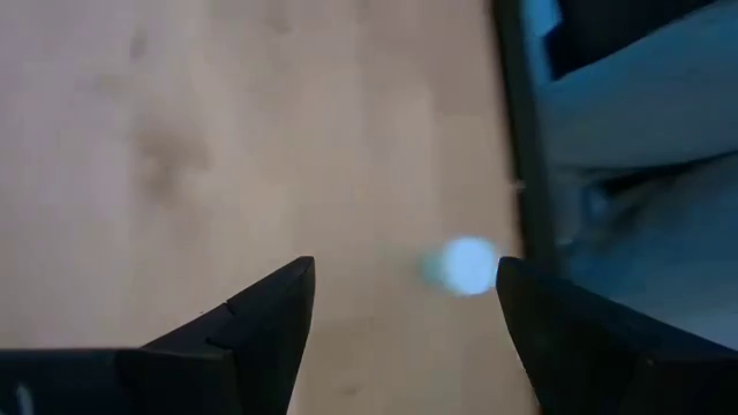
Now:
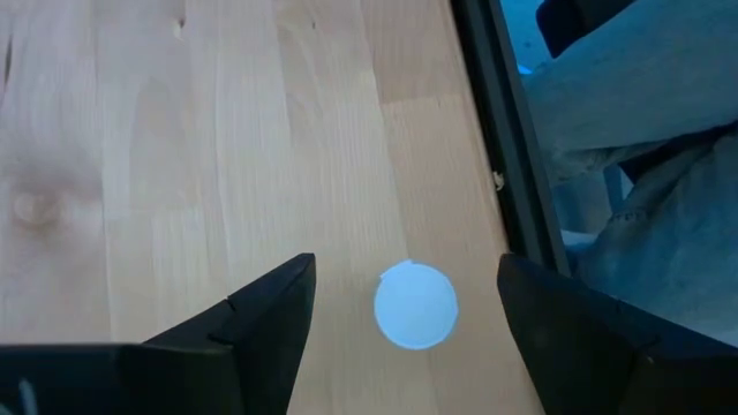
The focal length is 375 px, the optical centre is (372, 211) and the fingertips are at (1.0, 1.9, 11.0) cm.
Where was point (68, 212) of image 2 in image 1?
[183, 175]
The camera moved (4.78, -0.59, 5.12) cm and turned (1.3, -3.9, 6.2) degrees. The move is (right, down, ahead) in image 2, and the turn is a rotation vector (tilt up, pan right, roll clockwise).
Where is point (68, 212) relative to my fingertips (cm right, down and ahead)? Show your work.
In image 1: (183, 175)
Lens distortion: small
Without the rotation = (183, 175) rotated by (-1.3, 3.9, -6.2) degrees = (212, 203)
Shift in x = 212 - 68 = 144 px
Pixels from centre = 212 - 372 = -160 px
Depth = (focal length * move right - pixels from centre * move ahead) / shift = (375 * 4.78 - (-160) * 5.12) / 144 = (1792.5 - (-819.2)) / 144 = 2611.7 / 144 = 18.1 cm
Right of the camera ~ -14.9 cm
Down from the camera ~ 0.1 cm
From the fingertips = (right, down, depth) - fingertips = (-14.9, 0.1, 18.1) - (1.0, 1.9, 11.0) = (-15.9, -1.8, 7.1) cm
Would the fingertips close on that exact spot? no
